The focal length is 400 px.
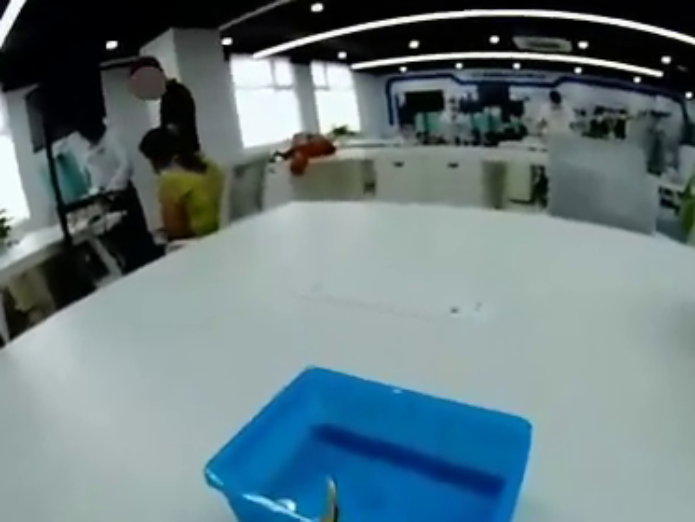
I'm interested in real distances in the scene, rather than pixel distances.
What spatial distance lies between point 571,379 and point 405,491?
20.3cm

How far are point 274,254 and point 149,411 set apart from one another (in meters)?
0.448

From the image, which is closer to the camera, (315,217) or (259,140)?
(315,217)

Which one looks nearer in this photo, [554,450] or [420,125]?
[554,450]

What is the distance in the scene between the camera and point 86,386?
1.209ft

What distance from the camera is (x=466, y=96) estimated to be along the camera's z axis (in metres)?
5.037

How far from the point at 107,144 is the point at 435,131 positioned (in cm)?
431.0

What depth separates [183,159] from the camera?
1.730 meters

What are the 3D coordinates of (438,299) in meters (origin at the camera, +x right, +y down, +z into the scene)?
(0.118, 0.047, 0.495)

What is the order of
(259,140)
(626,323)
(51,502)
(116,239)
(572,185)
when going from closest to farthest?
(51,502)
(626,323)
(572,185)
(116,239)
(259,140)

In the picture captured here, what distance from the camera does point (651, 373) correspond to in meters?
0.304

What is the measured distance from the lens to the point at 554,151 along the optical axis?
53.27 inches

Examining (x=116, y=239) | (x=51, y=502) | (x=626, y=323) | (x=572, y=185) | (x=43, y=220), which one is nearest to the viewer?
(x=51, y=502)

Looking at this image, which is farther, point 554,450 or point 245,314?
point 245,314

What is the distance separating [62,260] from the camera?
1984mm

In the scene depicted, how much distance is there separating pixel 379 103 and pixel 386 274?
18.293 ft

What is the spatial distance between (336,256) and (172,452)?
462 mm

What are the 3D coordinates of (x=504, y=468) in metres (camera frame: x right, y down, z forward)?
(0.105, 0.130, 0.215)

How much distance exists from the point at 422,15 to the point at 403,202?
2.865 meters

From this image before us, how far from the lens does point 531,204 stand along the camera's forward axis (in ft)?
13.620

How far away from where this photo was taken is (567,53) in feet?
14.115

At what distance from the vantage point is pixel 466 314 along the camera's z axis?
45.2 cm

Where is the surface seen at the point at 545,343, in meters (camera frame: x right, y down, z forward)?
(0.213, 0.080, 0.377)
